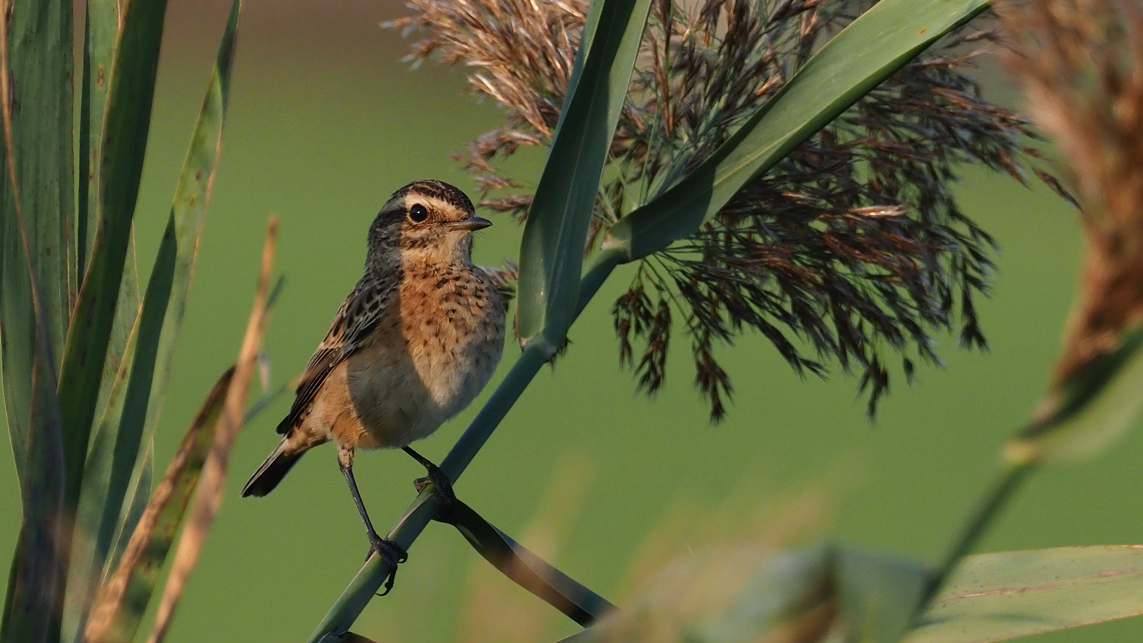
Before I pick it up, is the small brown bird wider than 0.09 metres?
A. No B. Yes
A.

